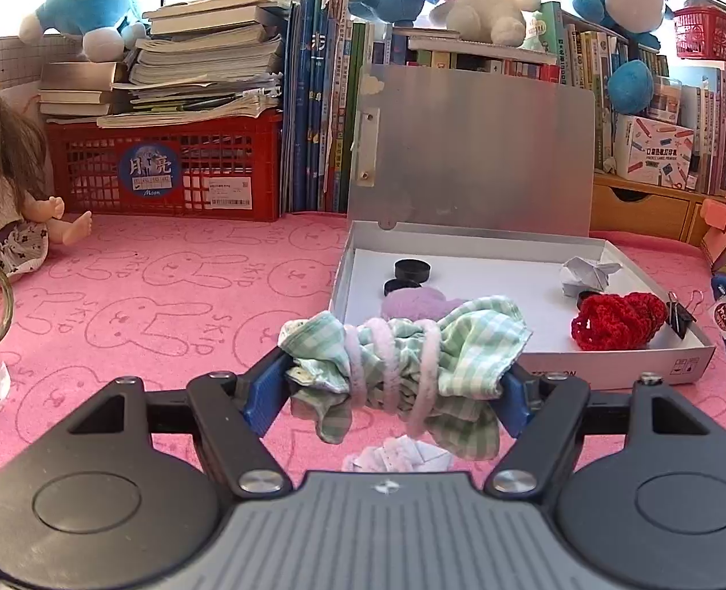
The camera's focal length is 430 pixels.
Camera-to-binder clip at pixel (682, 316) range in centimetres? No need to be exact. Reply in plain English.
Depth: 29 centimeters.

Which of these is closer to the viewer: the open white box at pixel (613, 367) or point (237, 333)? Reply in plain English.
Should be the open white box at pixel (613, 367).

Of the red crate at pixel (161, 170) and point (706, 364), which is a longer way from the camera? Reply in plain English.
The red crate at pixel (161, 170), by depth.

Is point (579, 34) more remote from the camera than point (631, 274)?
yes

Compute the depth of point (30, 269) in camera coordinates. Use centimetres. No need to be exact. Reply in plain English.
Maybe 36 centimeters.

